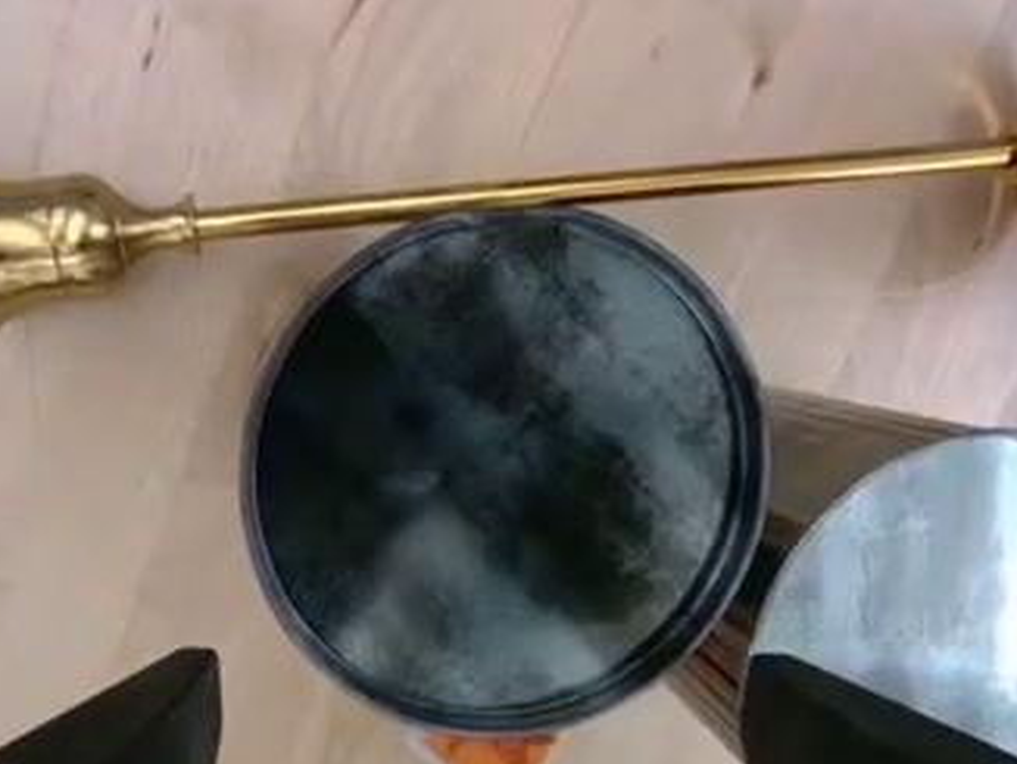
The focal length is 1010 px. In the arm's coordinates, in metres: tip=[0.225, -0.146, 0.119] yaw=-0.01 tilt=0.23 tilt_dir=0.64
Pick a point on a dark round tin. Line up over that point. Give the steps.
Dark round tin: at (503, 466)
Where the gripper would land: (400, 588)
Gap right in the image ≈ 0.016 m
Gap up in the image ≈ 0.018 m
Image right, in the arm's axes = (cos(yaw), sin(yaw)) = (cos(-0.01), sin(-0.01)) = (1.000, -0.010)
Image up, in the arm's axes = (-sin(yaw), cos(yaw)) = (0.010, 1.000)
Move = gap right × image right + gap up × image up = 0.016 × (1.000, -0.010) + 0.018 × (0.010, 1.000) = (0.016, 0.018) m
Target = tip + move = (0.225, -0.146) + (0.016, 0.018) = (0.241, -0.128) m
Distance to move = √(0.016² + 0.018²) = 0.024 m
Lined up before the move (within 0.02 m)? 0.024 ≥ 0.02, so no
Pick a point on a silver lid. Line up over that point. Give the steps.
Silver lid: at (962, 609)
Where the gripper would land: (400, 588)
Gap right in the image ≈ 0.097 m
Gap up in the image ≈ -0.009 m
Image right, in the arm's axes = (cos(yaw), sin(yaw)) = (cos(-0.01), sin(-0.01)) = (1.000, -0.010)
Image up, in the arm's axes = (-sin(yaw), cos(yaw)) = (0.010, 1.000)
Move = gap right × image right + gap up × image up = 0.097 × (1.000, -0.010) + (-0.009) × (0.010, 1.000) = (0.097, -0.010) m
Target = tip + move = (0.225, -0.146) + (0.097, -0.010) = (0.322, -0.156) m
Distance to move = √(0.097² + (-0.010)²) = 0.098 m
Lined up before the move (within 0.02 m)? 0.098 ≥ 0.02, so no
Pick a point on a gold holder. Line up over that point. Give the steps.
Gold holder: at (591, 179)
Where the gripper would land: (400, 588)
Gap right in the image ≈ 0.051 m
Gap up in the image ≈ 0.067 m
Image right, in the arm's axes = (cos(yaw), sin(yaw)) = (cos(-0.01), sin(-0.01)) = (1.000, -0.010)
Image up, in the arm's axes = (-sin(yaw), cos(yaw)) = (0.010, 1.000)
Move = gap right × image right + gap up × image up = 0.051 × (1.000, -0.010) + 0.067 × (0.010, 1.000) = (0.052, 0.066) m
Target = tip + move = (0.225, -0.146) + (0.052, 0.066) = (0.277, -0.080) m
Distance to move = √(0.052² + 0.066²) = 0.084 m
Lined up before the move (within 0.02 m)? 0.084 ≥ 0.02, so no
